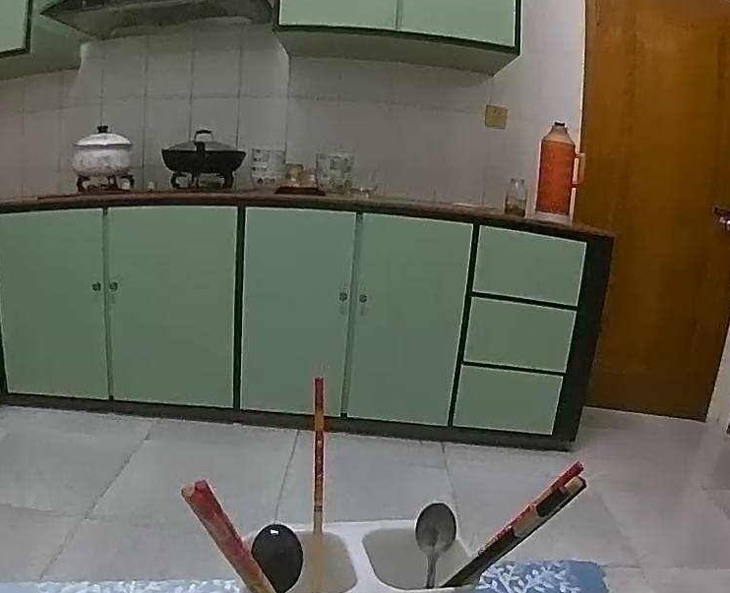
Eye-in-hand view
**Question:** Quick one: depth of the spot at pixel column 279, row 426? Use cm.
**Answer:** 201.5 cm

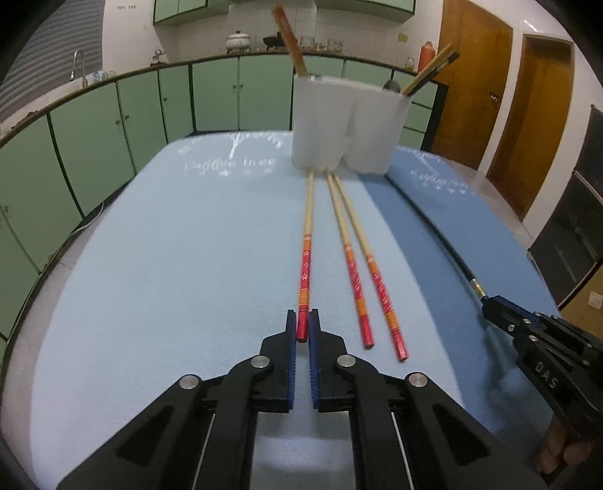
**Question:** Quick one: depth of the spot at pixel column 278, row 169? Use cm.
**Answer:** 28.3 cm

